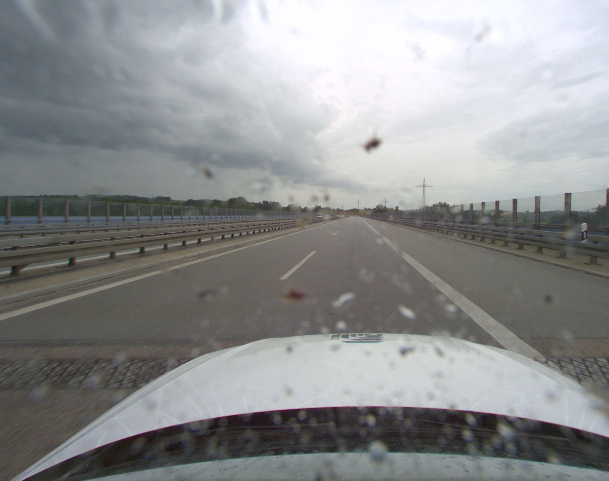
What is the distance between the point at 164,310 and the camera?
5702 mm

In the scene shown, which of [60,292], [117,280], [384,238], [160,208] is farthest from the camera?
[160,208]

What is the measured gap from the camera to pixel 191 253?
42.3 feet

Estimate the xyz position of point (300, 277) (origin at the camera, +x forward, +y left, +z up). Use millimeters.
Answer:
(7913, 24, -874)

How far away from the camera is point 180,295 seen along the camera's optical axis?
664 centimetres

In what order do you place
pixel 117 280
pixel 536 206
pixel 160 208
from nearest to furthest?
pixel 117 280
pixel 536 206
pixel 160 208

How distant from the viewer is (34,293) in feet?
23.2

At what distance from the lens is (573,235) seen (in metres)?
8.48

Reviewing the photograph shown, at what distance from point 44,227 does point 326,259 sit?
24135mm

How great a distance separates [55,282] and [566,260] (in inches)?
506

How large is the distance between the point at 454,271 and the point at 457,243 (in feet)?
27.6

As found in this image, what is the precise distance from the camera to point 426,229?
27.5 metres

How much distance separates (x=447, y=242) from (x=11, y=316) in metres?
15.8

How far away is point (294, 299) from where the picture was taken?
235 inches

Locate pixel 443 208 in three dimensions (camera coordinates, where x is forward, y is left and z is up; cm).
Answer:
(2807, -1300, 289)

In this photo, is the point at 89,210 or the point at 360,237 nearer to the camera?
the point at 360,237

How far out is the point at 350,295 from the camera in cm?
604

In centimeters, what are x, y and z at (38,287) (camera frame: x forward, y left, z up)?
(731, 513, -87)

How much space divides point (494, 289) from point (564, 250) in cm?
567

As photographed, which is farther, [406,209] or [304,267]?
[406,209]

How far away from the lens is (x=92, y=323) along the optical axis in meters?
5.20

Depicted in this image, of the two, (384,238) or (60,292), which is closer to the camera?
(60,292)

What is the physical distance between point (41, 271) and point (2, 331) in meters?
4.19
